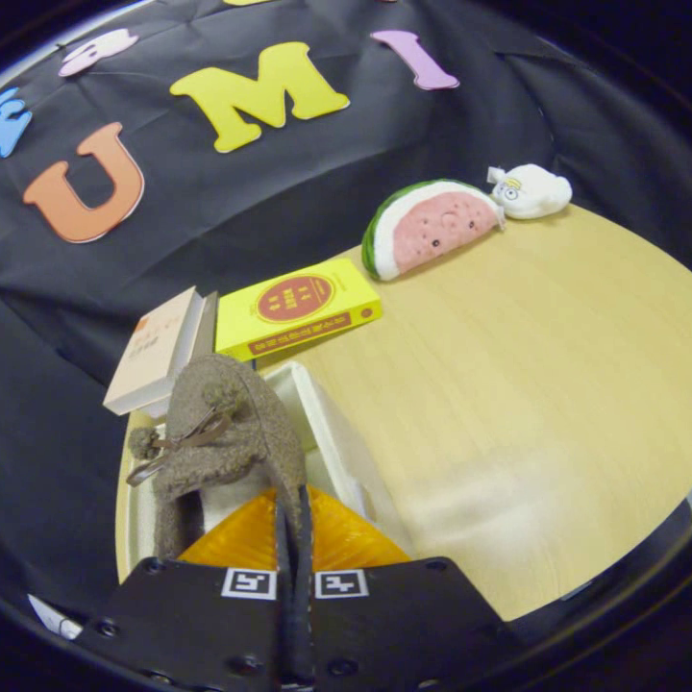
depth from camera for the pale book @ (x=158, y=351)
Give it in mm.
The depth is 478 millimeters.

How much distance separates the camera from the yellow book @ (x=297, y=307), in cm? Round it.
It's roughly 49 centimeters from the lens.

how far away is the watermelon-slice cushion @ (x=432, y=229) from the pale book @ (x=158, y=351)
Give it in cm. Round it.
They're about 52 centimeters apart.

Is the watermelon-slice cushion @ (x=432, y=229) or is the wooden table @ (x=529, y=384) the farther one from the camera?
My answer is the watermelon-slice cushion.

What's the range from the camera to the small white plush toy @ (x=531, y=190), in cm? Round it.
That's 41 centimeters.

